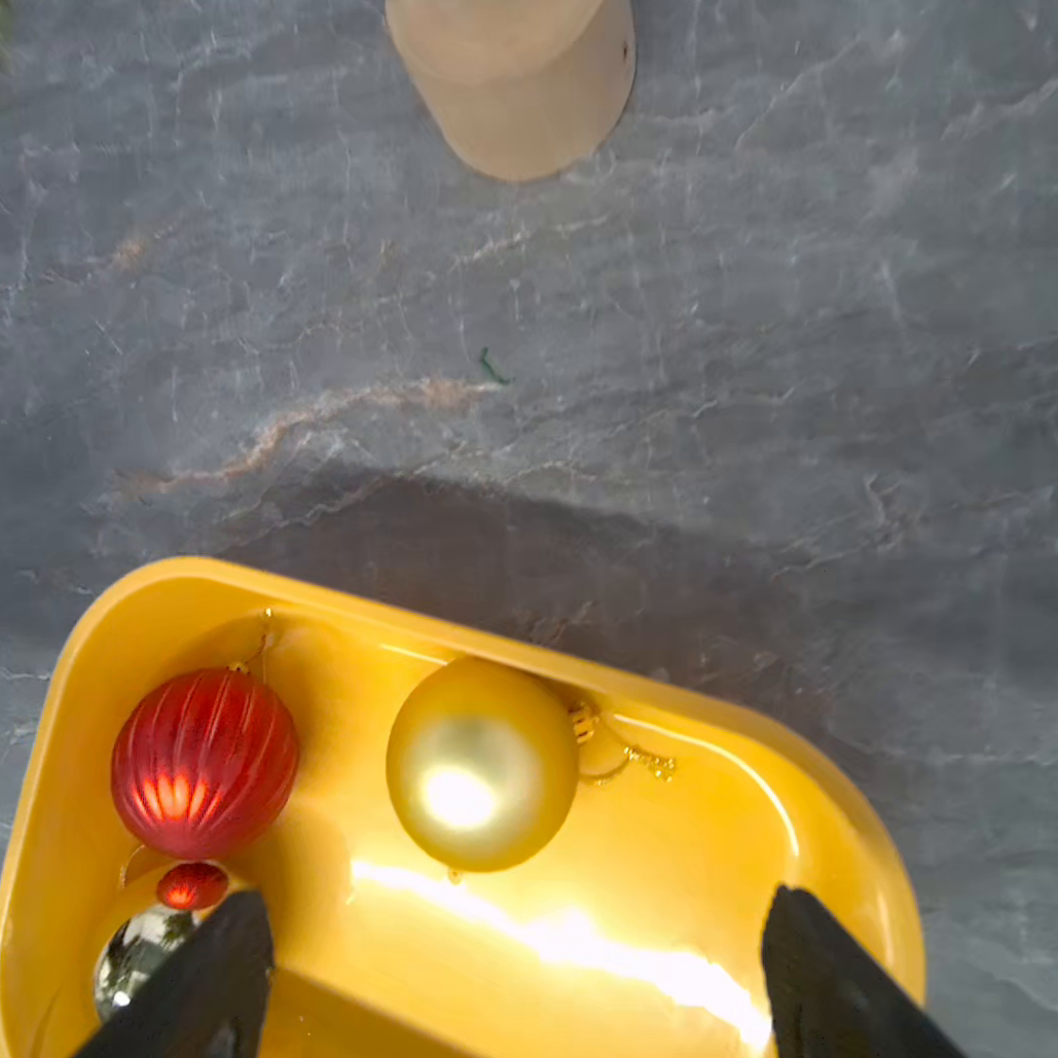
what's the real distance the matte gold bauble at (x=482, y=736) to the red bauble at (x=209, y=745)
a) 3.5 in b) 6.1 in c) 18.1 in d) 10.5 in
a

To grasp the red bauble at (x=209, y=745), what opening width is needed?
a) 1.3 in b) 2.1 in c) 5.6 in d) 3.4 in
b

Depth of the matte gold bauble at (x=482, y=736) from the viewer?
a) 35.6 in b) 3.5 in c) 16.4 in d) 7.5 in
d

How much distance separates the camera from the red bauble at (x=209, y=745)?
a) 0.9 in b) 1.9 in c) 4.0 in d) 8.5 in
d

